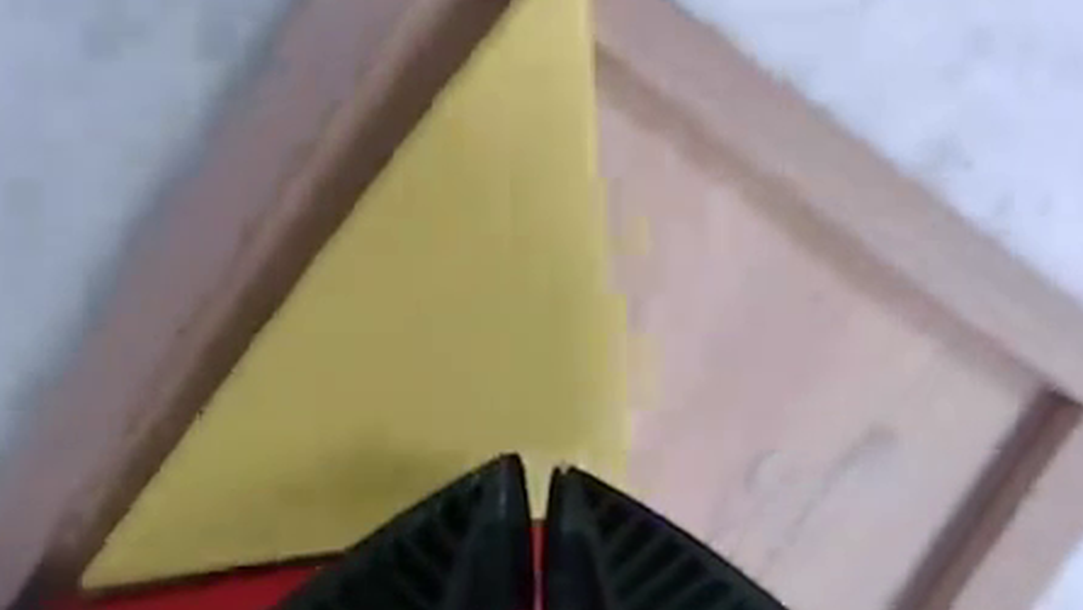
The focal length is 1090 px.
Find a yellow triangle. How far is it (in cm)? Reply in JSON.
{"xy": [450, 334], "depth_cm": 14.2}
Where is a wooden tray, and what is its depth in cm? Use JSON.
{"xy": [882, 414], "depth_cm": 15.0}
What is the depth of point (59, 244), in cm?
14.1
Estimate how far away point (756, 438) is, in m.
0.149
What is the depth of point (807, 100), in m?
0.145
